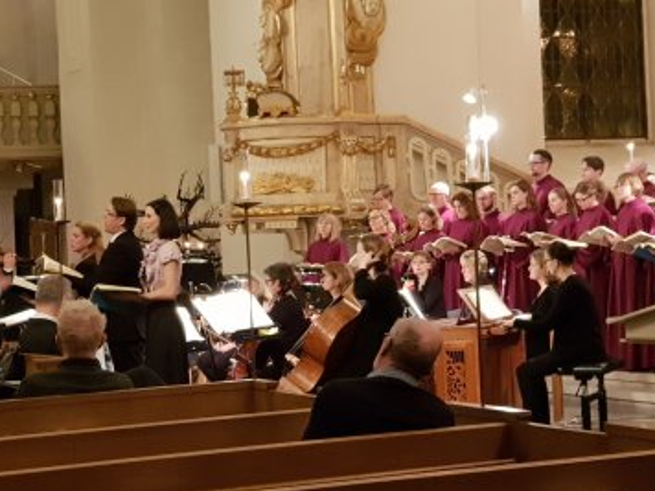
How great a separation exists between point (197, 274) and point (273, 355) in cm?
89

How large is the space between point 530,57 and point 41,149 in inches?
299

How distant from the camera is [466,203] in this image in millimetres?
13161

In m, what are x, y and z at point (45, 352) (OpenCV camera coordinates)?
(-1.45, 0.55, 8.91)

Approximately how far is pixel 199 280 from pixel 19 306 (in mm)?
1265

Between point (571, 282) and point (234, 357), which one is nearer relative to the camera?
point (571, 282)

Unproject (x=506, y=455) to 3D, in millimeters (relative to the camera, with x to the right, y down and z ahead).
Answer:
(559, 654, 5459)

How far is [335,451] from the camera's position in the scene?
201 inches

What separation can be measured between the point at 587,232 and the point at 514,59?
632 centimetres

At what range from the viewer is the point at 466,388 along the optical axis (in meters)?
10.8

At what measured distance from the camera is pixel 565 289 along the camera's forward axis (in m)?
9.58

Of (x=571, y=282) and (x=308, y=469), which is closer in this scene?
(x=308, y=469)

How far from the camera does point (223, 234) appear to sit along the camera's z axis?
18.4 meters

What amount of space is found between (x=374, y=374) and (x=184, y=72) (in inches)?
623

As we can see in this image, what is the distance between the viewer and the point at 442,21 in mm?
17456

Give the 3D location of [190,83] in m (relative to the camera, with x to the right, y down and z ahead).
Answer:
(-1.68, -1.99, 21.26)

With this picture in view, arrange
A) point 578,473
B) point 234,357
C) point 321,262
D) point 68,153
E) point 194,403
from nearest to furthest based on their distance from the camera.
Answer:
point 578,473, point 194,403, point 234,357, point 321,262, point 68,153

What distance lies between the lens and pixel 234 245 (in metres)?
18.5

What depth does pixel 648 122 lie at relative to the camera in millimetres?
21230

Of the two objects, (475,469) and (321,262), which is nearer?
(475,469)

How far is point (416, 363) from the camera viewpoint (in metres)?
5.67

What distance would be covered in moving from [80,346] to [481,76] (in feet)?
36.7

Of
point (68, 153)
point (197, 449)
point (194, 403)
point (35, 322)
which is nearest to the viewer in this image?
point (197, 449)
